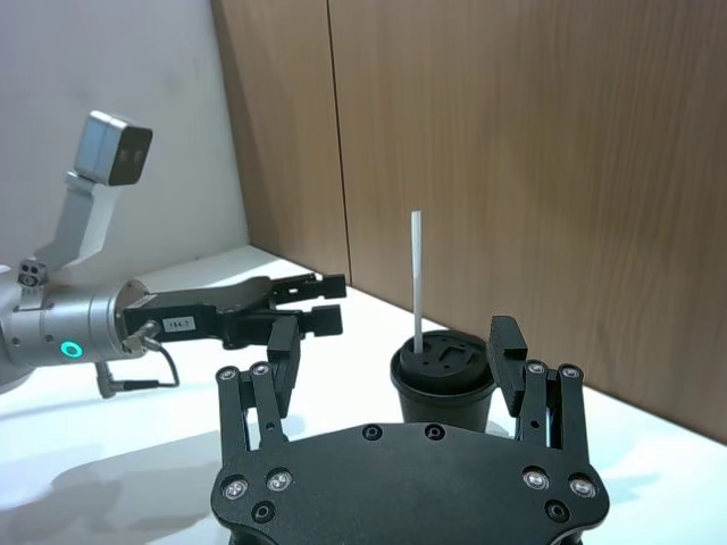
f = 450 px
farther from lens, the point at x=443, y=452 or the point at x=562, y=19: The point at x=562, y=19
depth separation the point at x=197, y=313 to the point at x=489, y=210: 0.206 m
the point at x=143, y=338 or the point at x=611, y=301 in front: The point at x=143, y=338
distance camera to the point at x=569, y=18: 0.376 m
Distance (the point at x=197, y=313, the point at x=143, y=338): 0.040 m
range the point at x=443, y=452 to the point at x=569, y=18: 0.402 m
